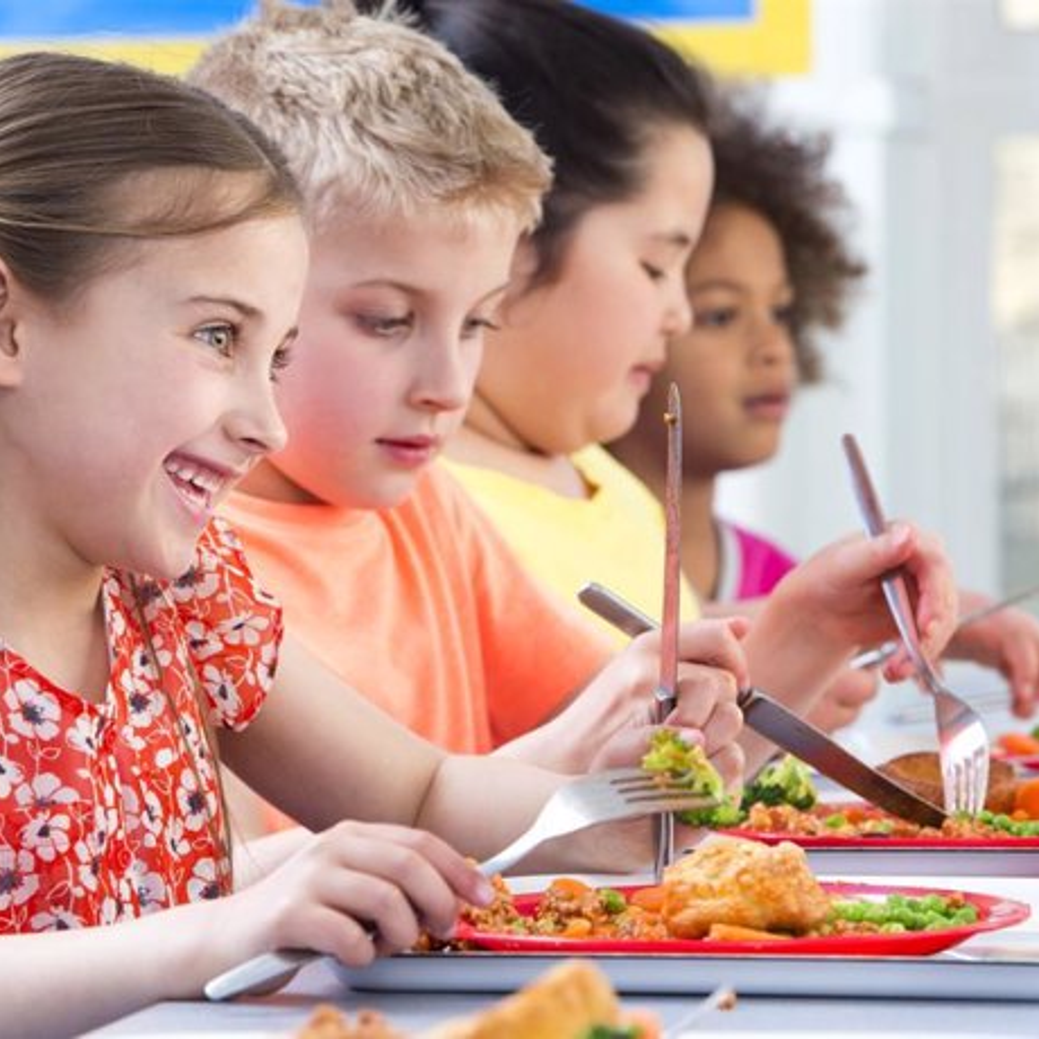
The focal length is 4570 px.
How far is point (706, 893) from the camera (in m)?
1.655
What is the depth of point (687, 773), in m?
1.784
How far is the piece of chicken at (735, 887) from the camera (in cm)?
165.1
